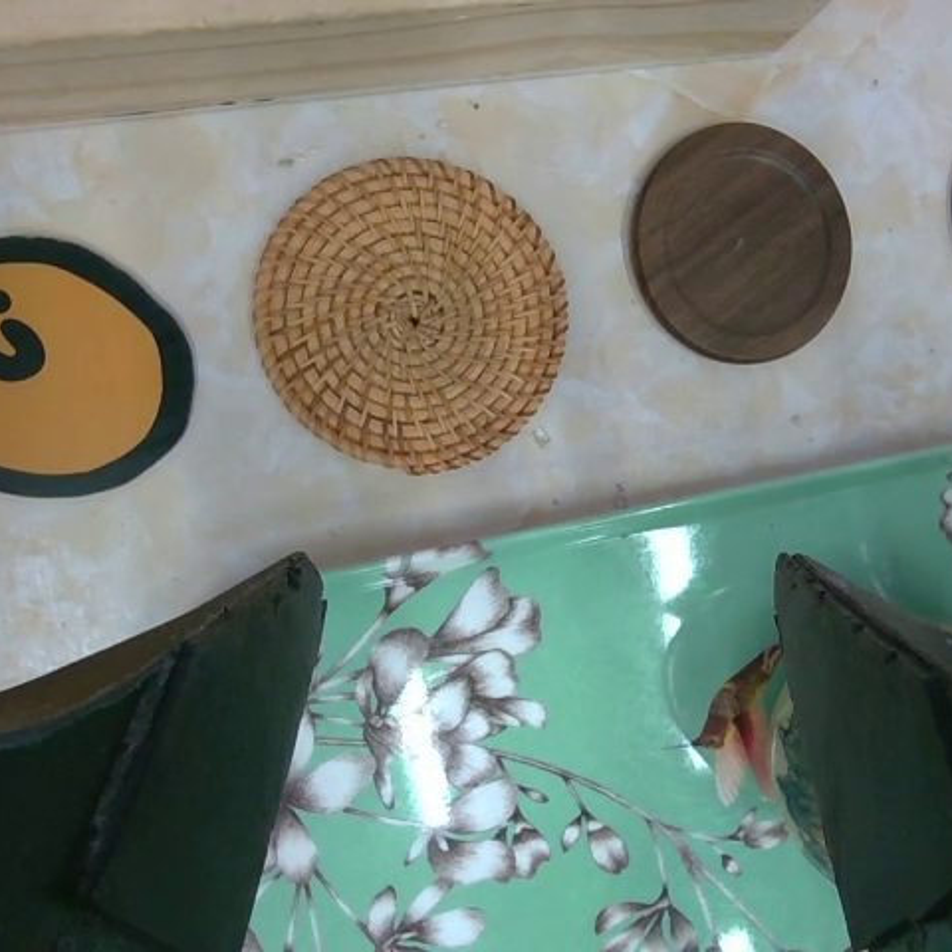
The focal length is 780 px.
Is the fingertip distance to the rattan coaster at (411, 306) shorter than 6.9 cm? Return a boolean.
false

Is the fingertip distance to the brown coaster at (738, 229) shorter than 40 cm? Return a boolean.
true

